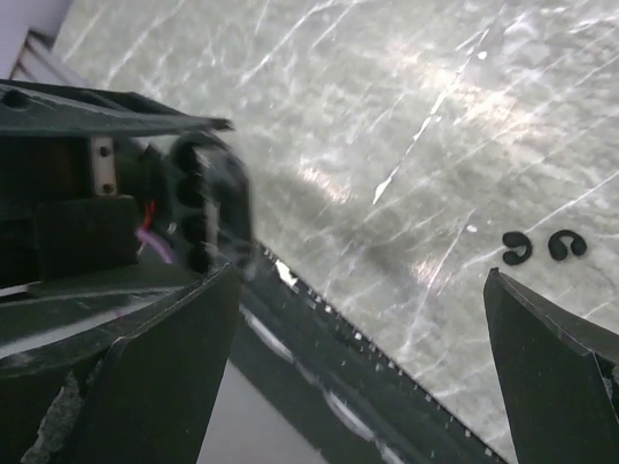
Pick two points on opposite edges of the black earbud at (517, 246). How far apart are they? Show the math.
Real size ≈ 2.5 cm
Endpoints: (517, 232), (517, 264)
Size in pixels = 264 - 232 = 32 px
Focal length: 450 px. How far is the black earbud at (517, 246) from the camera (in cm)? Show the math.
Depth = focal length × real size / size in pixels = 450 × 2.5 / 32 = 35.2 cm
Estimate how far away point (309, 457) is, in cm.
42.2
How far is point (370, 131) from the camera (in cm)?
40.9
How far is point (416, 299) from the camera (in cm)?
38.8
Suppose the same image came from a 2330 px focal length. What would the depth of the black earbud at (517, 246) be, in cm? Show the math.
Depth = focal length × real size / size in pixels = 2330 × 2.5 / 32 = 182.0 cm
